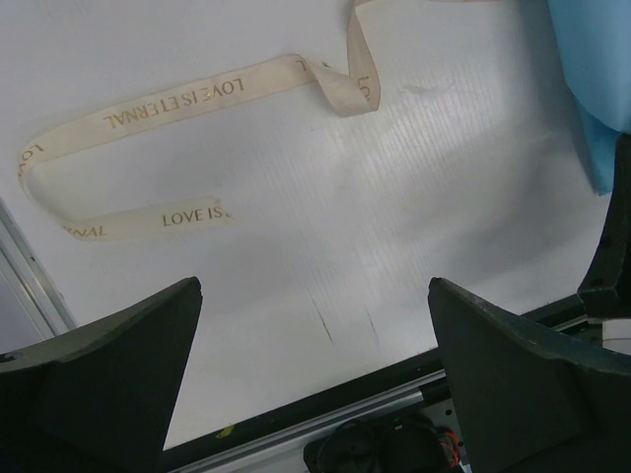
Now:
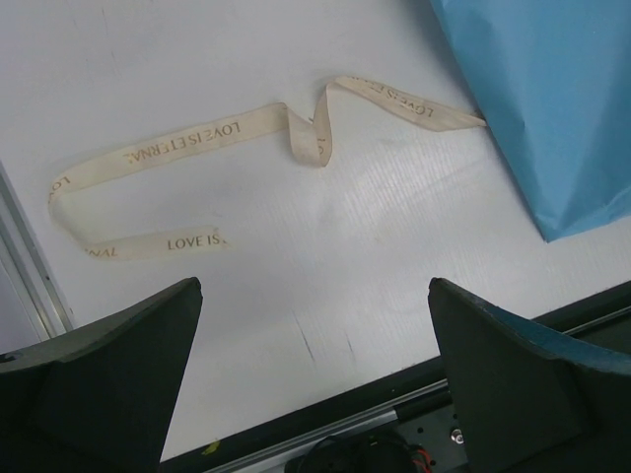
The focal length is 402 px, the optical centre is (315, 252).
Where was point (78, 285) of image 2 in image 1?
[66, 267]
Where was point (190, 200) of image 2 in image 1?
[185, 167]
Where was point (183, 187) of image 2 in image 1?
[176, 152]
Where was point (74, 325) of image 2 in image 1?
[69, 312]
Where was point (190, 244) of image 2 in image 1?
[189, 219]
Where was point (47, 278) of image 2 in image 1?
[32, 259]
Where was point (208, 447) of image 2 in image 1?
[222, 431]
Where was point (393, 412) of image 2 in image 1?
[420, 393]
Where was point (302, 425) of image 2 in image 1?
[321, 407]
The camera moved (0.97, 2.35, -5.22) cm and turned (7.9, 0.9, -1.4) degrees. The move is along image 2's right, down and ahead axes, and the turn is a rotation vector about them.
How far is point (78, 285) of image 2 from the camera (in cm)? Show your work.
In image 1: (66, 267)
Lens distortion: small
Without the rotation = (66, 267) rotated by (-7.9, -0.9, 1.4) degrees = (53, 317)
Shift in y = 317 - 285 = 32 px
Pixels from centre = 317 - 252 = 65 px
Depth = (focal length × move down - pixels from centre × move ahead) / shift = (402 × 2.35 - 65 × (-5.22)) / 32 = (944.7 - (-339.3)) / 32 = 1284 / 32 = 40.1 cm
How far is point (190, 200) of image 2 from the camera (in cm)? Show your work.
In image 1: (185, 167)
Lens distortion: small
Without the rotation = (185, 167) rotated by (-7.9, -0.9, 1.4) degrees = (182, 220)
Shift in y = 220 - 200 = 20 px
Pixels from centre = 220 - 252 = -32 px
Depth = (focal length × move down - pixels from centre × move ahead) / shift = (402 × 2.35 - (-32) × (-5.22)) / 20 = (944.7 - 167.04) / 20 = 777.66 / 20 = 38.9 cm
